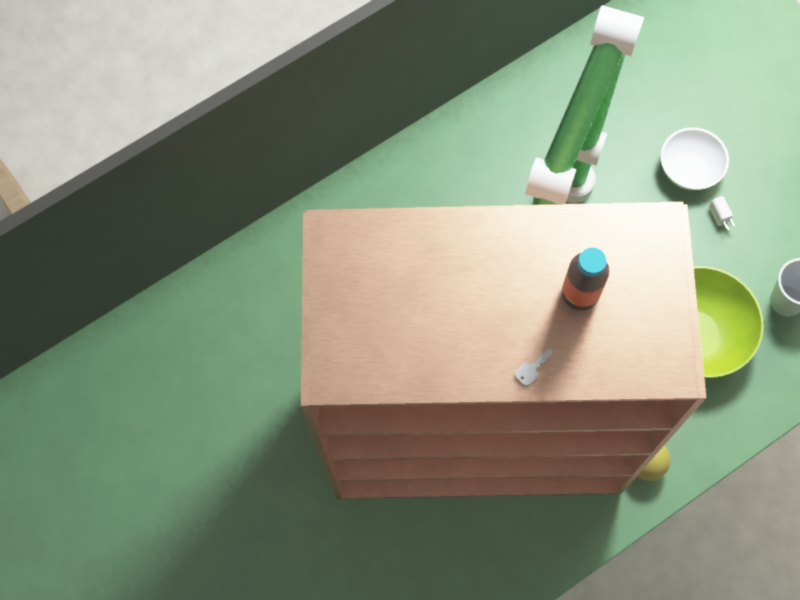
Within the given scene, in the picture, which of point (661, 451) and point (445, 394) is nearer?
point (445, 394)

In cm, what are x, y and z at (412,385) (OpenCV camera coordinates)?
(1.4, 9.8, 139.5)

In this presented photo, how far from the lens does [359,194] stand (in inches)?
84.70

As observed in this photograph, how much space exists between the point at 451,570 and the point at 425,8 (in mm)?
882

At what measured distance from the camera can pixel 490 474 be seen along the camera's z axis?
1.82 metres

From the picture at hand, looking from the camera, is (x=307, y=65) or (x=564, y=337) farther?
(x=307, y=65)

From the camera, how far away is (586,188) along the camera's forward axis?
211.0 cm

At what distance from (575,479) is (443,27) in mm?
761

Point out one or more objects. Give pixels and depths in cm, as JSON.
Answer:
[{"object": "bowl", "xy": [694, 158], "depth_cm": 215.9}, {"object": "bottle", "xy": [585, 279], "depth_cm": 134.2}]

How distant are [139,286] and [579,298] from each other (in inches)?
37.34

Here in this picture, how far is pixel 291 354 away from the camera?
6.747ft

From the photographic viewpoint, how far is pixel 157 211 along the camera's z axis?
6.205ft

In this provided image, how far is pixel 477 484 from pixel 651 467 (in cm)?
27.9

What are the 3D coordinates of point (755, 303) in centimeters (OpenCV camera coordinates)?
(58.5, 0.6, 200.1)

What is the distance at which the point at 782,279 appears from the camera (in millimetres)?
2048

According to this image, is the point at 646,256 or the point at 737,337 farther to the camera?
the point at 737,337

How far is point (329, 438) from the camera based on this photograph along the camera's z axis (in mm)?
1688

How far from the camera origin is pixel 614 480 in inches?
77.52
